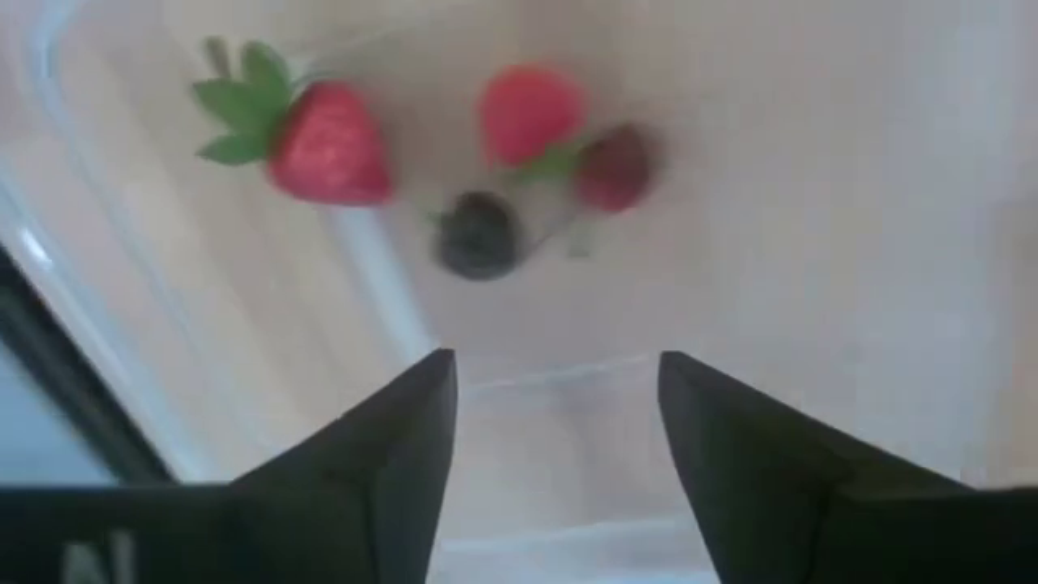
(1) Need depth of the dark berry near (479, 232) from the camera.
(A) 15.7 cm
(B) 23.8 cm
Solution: (A)
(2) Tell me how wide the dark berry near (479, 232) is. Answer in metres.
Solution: 0.026 m
